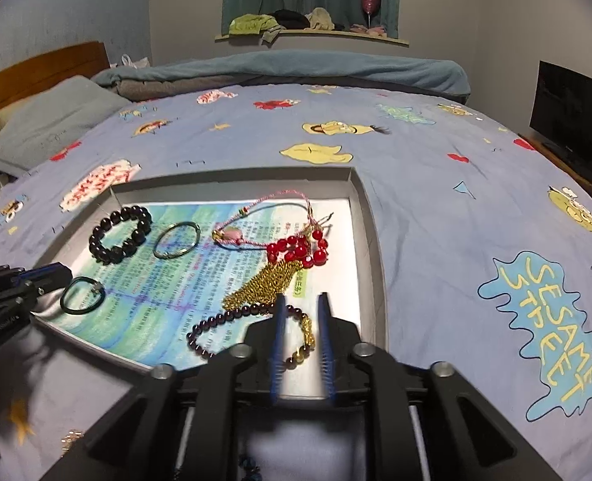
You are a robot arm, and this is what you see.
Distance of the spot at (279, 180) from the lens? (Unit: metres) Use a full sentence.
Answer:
Seen from the camera, the spot at (279, 180) lies at a depth of 0.239 metres.
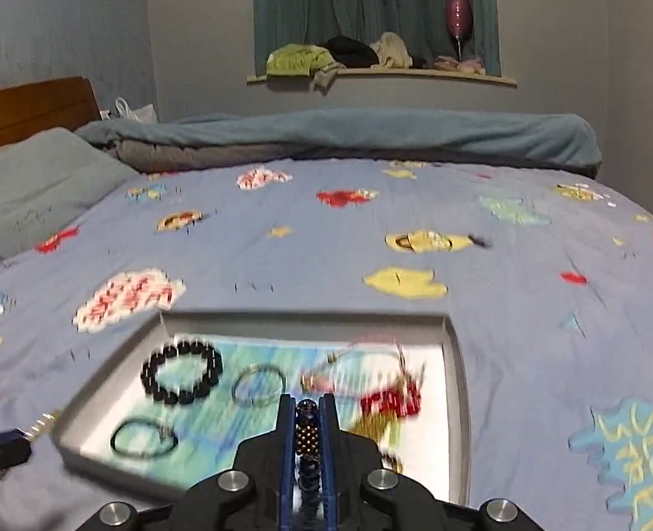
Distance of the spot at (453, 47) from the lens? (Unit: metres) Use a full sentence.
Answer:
Seen from the camera, the spot at (453, 47) lies at a depth of 2.363 metres.
